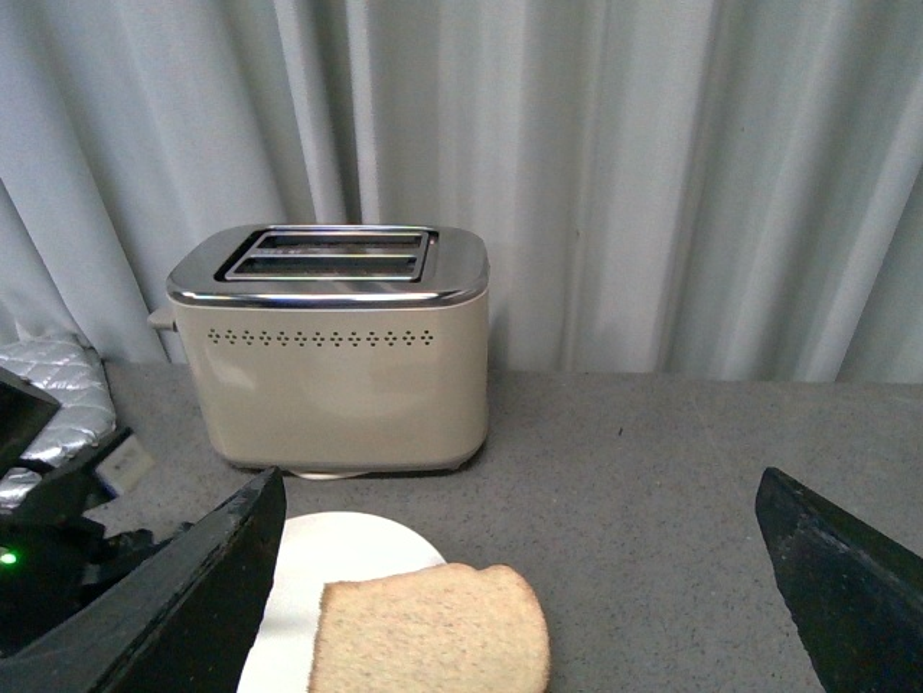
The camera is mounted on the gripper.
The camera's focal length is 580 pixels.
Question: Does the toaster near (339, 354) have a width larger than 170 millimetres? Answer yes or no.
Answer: Yes

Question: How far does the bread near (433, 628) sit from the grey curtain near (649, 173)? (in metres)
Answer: 0.446 metres

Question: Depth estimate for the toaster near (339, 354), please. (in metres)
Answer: 0.438 metres

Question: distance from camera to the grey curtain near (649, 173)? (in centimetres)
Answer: 55.5 centimetres

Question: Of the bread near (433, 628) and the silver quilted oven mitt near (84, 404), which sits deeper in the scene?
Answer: The silver quilted oven mitt

